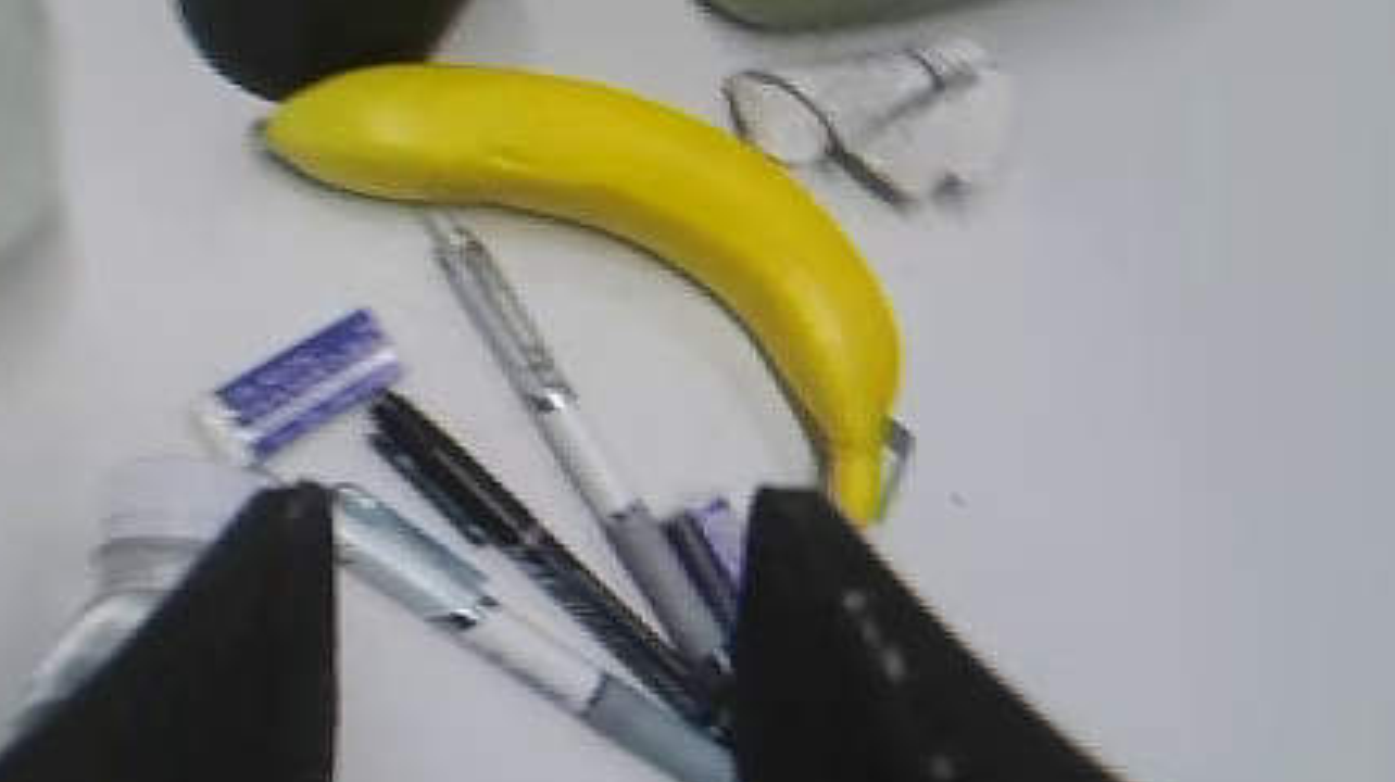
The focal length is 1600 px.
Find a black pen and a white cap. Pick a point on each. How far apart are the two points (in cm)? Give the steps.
Black pen: at (412, 441), depth: about 38.4 cm
White cap: at (171, 493), depth: about 36.6 cm
Offset across the image: about 5.5 cm
Depth offset = 38.4 - 36.6 = 1.8 cm
Straight-line distance = sqrt(offset across the image^2 + depth offset^2) = sqrt(5.5^2 + 1.8^2) = 5.8 cm
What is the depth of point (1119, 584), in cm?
44.4
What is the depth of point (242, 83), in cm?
41.8
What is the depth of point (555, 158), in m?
0.41
